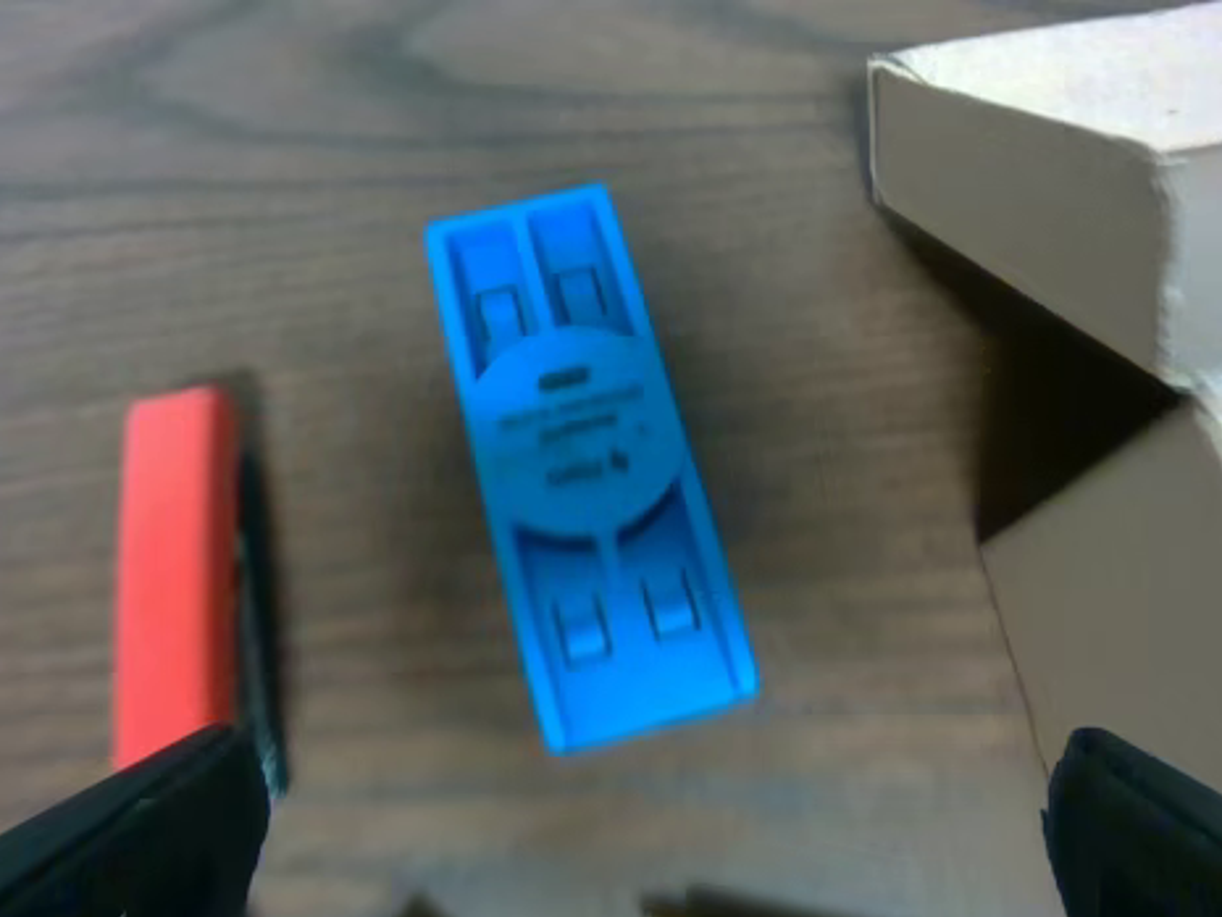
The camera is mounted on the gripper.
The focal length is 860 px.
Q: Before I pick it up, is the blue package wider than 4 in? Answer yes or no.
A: no
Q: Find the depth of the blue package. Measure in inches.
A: ~8.0 in
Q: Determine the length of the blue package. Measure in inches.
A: ~5.6 in
